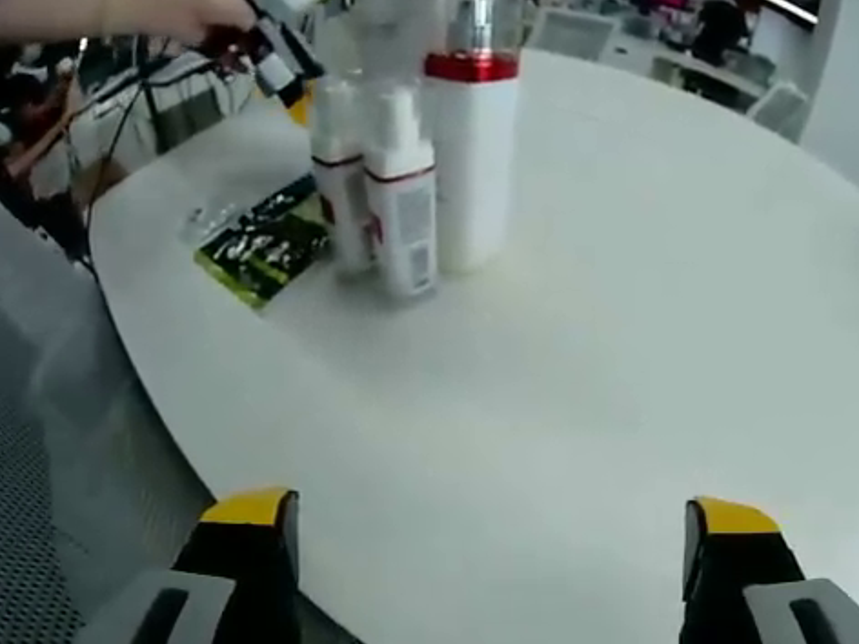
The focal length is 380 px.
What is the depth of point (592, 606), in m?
0.116
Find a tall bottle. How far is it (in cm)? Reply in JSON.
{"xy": [401, 159], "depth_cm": 14.9}
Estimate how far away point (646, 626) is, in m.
0.108
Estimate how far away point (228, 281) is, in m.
0.224
